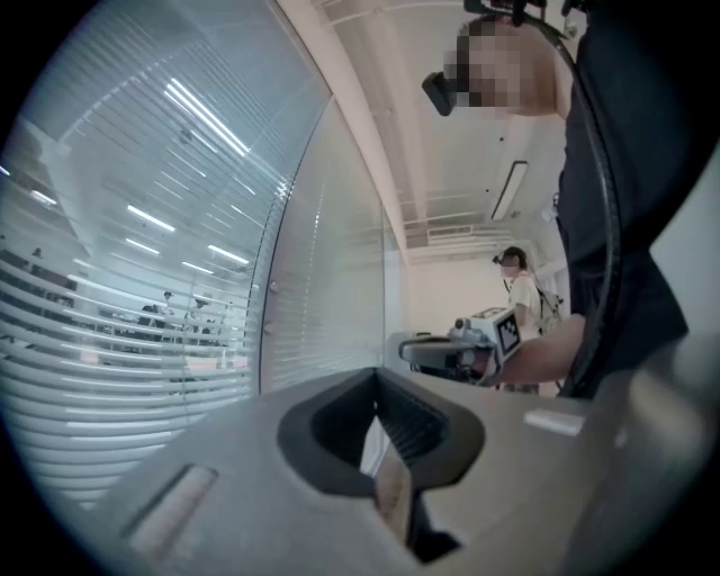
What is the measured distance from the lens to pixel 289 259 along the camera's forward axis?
427 millimetres

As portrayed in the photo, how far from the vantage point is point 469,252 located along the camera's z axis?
293.4cm

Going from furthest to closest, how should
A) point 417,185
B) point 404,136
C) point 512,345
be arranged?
1. point 417,185
2. point 404,136
3. point 512,345

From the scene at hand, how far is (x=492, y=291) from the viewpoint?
2.65 m

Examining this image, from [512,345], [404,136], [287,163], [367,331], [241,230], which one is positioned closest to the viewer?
[512,345]

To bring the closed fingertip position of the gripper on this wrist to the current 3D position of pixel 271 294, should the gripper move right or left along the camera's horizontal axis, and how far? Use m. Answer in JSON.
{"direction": "left", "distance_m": 0.220}

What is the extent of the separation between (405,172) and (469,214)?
4.561 feet

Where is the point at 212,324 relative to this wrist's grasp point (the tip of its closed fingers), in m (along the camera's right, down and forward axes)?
(-0.285, 0.016, 0.135)

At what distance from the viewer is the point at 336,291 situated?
64.9 cm

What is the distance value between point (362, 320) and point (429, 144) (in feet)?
7.00

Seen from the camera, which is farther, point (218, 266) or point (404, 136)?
point (404, 136)

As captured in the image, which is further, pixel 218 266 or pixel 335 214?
pixel 335 214

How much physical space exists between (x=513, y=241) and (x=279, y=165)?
341.5cm

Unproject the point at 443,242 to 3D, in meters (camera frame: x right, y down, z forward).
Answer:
(1.369, -0.760, 2.716)

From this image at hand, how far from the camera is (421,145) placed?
1.62 metres

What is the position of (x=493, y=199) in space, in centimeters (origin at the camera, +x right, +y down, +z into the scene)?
(203.5, -137.2, 212.5)

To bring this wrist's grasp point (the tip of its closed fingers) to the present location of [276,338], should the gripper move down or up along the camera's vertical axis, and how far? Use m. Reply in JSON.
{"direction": "down", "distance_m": 0.068}

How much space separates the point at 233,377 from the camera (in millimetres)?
265

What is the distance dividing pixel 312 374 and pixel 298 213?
48.4 cm

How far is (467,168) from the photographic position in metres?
1.78

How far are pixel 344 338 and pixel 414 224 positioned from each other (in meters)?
2.82

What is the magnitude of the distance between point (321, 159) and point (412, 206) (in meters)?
2.42

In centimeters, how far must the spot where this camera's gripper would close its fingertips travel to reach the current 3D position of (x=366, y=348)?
82.2

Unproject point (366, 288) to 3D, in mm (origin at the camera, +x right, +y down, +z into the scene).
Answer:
(12, 11, 945)

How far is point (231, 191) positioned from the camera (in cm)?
27.9

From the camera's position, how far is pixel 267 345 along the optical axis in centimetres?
33.8

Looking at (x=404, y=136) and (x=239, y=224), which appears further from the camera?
(x=404, y=136)
